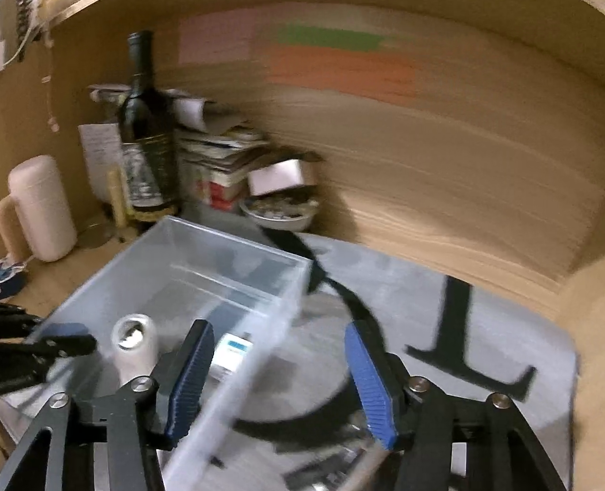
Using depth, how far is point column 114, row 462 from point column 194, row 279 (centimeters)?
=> Around 28.7 centimeters.
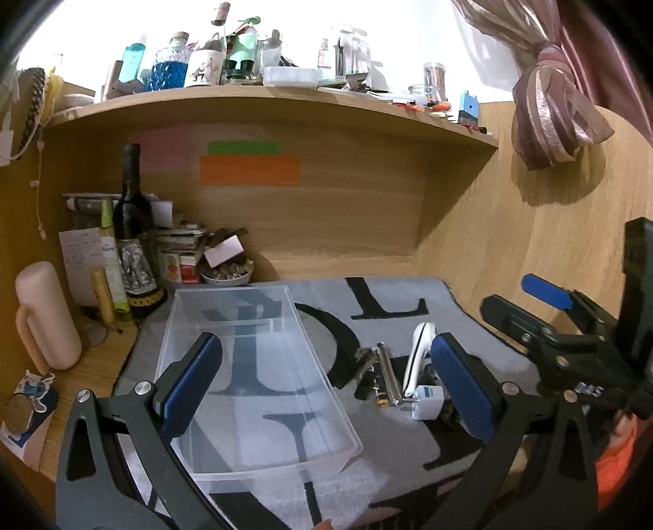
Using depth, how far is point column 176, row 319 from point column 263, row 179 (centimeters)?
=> Around 32.6 centimeters.
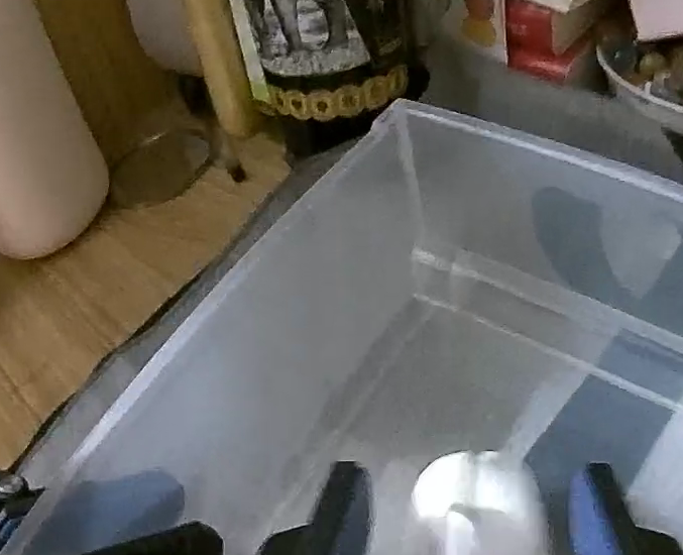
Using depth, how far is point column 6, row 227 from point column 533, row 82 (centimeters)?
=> Around 28.1 centimeters.
